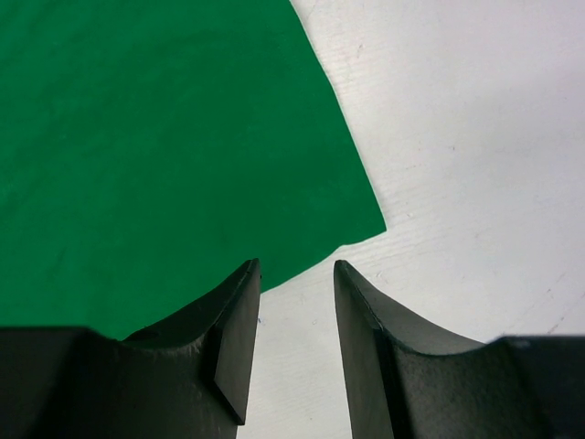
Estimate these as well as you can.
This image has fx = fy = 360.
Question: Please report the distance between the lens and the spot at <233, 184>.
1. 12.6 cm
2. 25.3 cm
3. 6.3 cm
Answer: 2

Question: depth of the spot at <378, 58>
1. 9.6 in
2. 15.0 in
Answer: 1

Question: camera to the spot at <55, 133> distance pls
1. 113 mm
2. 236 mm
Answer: 2

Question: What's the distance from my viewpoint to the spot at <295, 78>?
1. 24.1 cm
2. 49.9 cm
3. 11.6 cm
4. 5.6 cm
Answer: 1

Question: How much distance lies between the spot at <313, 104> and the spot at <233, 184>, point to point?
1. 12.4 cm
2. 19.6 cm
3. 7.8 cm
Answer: 3

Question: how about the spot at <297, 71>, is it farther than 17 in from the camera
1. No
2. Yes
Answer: 1

